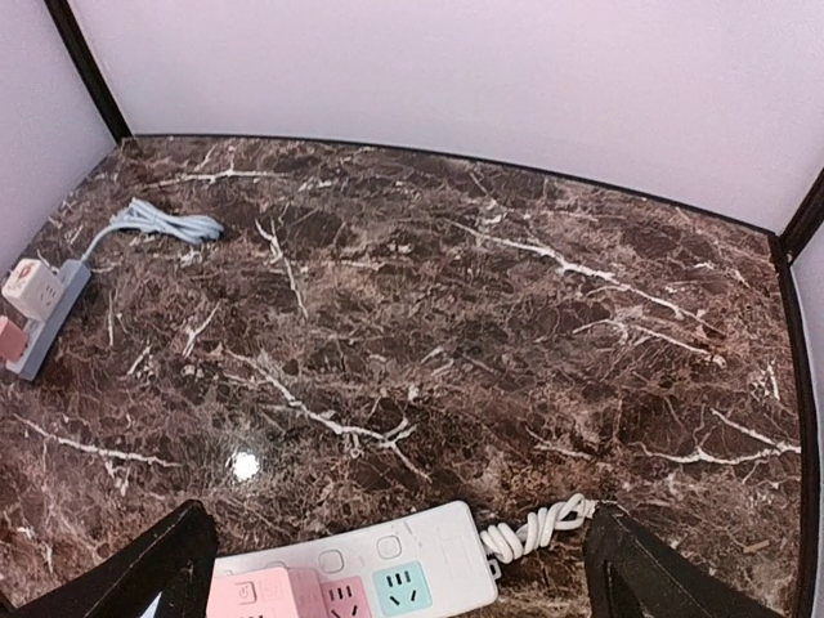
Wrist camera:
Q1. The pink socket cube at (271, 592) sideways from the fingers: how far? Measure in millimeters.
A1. Just about 75 mm left.

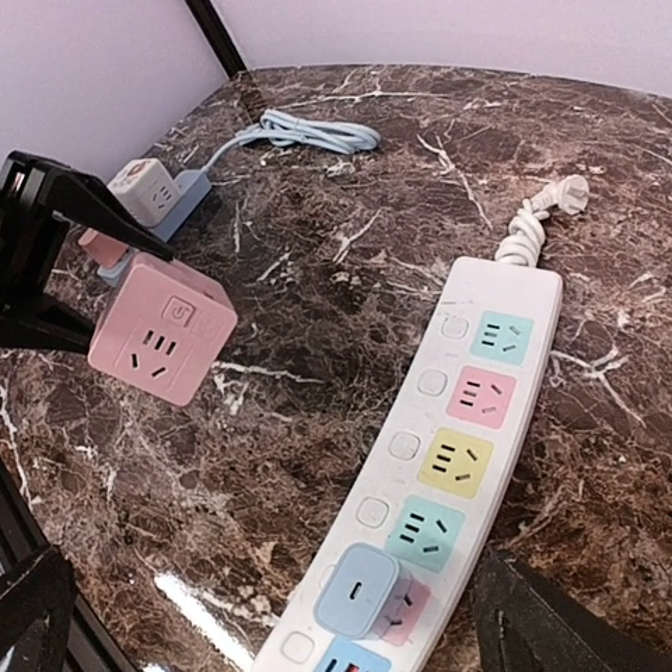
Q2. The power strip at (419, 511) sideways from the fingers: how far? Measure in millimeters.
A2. Just about 75 mm right.

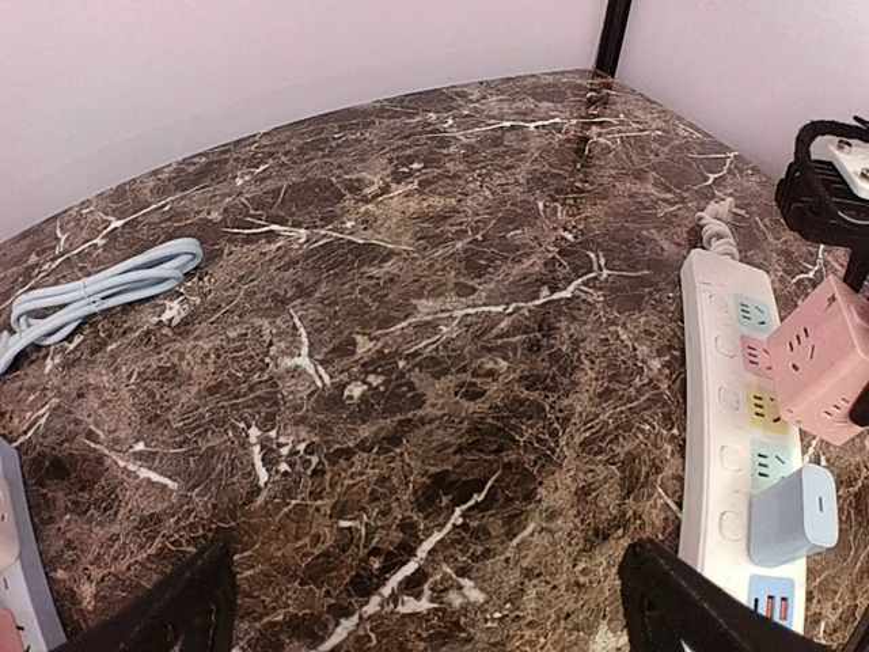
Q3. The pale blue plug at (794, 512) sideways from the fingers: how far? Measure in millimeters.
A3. Just about 172 mm right.

